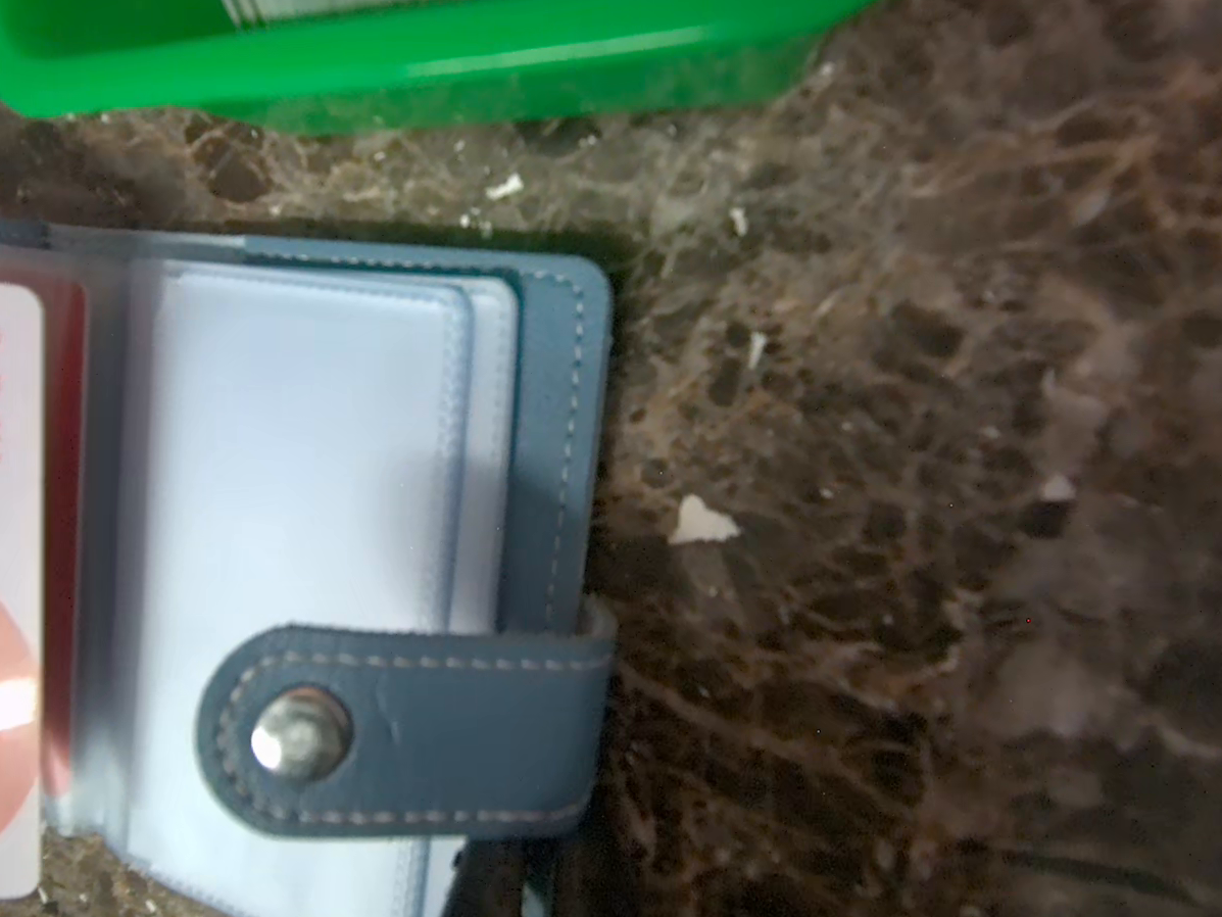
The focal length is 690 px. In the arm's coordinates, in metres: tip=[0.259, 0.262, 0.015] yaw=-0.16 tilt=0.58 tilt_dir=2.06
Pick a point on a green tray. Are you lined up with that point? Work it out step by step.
Green tray: at (97, 23)
Where the gripper would land: (550, 801)
Offset right in the image ≈ -0.041 m
Offset up in the image ≈ 0.093 m
Image right, in the arm's axes = (cos(yaw), sin(yaw)) = (cos(-0.16), sin(-0.16)) = (0.987, -0.159)
Image up, in the arm's axes = (-sin(yaw), cos(yaw)) = (0.159, 0.987)
Move = offset right * image right + offset up * image up = -0.041 * (0.987, -0.159) + 0.093 * (0.159, 0.987) = (-0.026, 0.098) m
Goal = tip + move = (0.259, 0.262) + (-0.026, 0.098) = (0.233, 0.360) m
Distance to move = sqrt((-0.026)^2 + 0.098^2) = 0.101 m
Lined up (within 0.02 m)? 0.101 >= 0.02, so no
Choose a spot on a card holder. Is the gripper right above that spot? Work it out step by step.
Card holder: at (342, 394)
Where the gripper would land: (550, 801)
Offset right in the image ≈ -0.024 m
Offset up in the image ≈ 0.055 m
Image right, in the arm's axes = (cos(yaw), sin(yaw)) = (cos(-0.16), sin(-0.16)) = (0.987, -0.159)
Image up, in the arm's axes = (-sin(yaw), cos(yaw)) = (0.159, 0.987)
Move = offset right * image right + offset up * image up = -0.024 * (0.987, -0.159) + 0.055 * (0.159, 0.987) = (-0.015, 0.058) m
Goal = tip + move = (0.259, 0.262) + (-0.015, 0.058) = (0.244, 0.320) m
Distance to move = sqrt((-0.015)^2 + 0.058^2) = 0.060 m
Lined up (within 0.02 m)? 0.060 >= 0.02, so no
